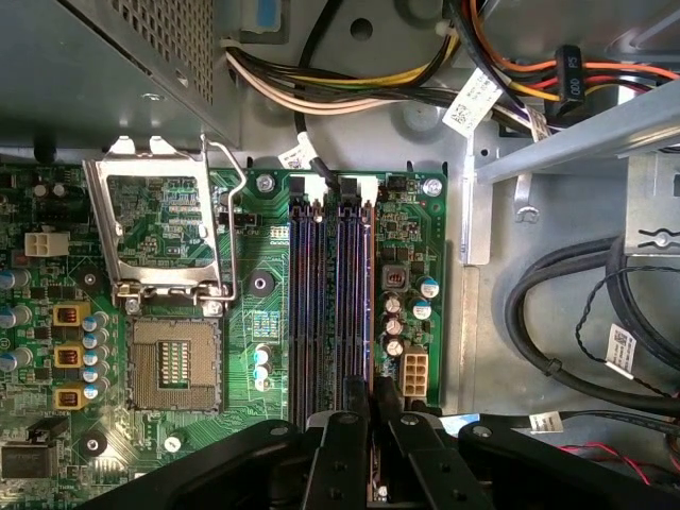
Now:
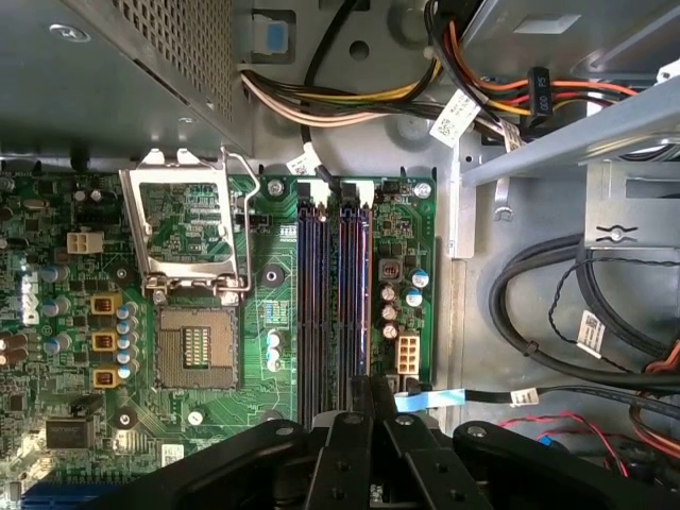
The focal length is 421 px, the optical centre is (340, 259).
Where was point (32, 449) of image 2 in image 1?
out of view
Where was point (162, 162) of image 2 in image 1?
[132, 151]
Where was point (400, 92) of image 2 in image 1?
[407, 76]
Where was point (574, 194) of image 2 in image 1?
[601, 194]
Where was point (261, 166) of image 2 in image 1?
[250, 159]
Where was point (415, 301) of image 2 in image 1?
[423, 313]
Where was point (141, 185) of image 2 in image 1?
[110, 178]
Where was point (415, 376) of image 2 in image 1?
[423, 399]
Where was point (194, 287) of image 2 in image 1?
[172, 295]
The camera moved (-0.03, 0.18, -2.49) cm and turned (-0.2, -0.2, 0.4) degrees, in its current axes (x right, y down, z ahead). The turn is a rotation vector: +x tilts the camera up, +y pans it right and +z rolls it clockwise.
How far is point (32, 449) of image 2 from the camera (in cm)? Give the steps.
Same point in image 1: out of view, so can't triangulate
Depth by eye ~ 21.4 cm
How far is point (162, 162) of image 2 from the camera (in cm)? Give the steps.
Same point in image 1: (132, 151)
Lens distortion: small
With the camera's turn undone = (132, 151) rotated by (0.2, 0.2, -0.4) degrees = (133, 151)
Shift in x = 133 - 162 = -29 px
Pixels from centre = 133 - 340 = -207 px
Depth = (focal length * move right - pixels from centre * move ahead) / shift = (421 * (-0.03) - (-207) * (-2.49)) / (-29) = (-12.63 - 515.43) / (-29) = -528.06 / (-29) = 18.2 cm
